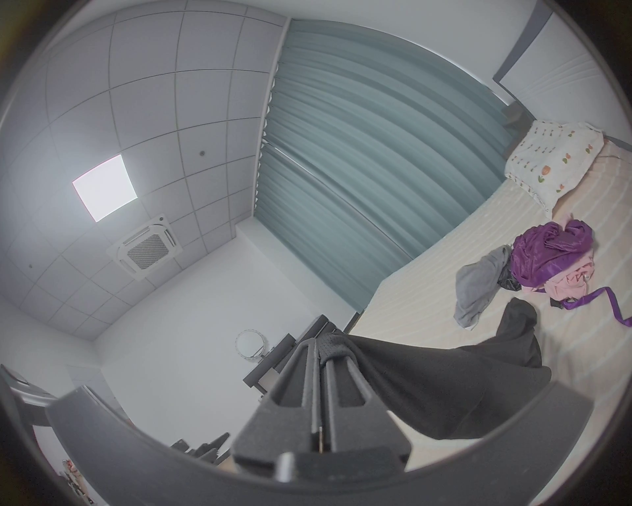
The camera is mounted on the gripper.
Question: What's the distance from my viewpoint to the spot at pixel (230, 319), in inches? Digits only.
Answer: 104.0

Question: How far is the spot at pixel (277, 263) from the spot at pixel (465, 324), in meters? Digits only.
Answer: 2.913

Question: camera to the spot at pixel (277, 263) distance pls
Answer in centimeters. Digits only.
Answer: 308.0

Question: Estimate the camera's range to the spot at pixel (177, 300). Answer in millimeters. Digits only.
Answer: 2465

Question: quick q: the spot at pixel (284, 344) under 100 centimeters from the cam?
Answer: no

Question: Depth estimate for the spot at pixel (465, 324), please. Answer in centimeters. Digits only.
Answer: 42.3

